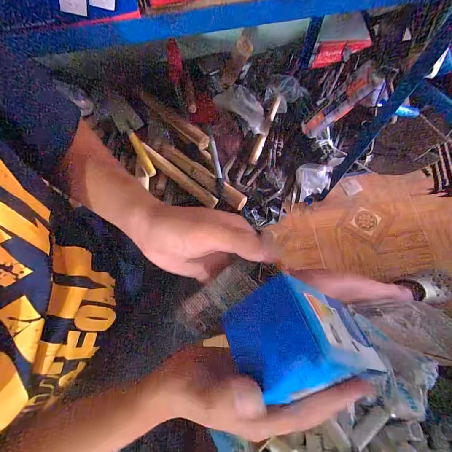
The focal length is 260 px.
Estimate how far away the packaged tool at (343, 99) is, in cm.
70.5
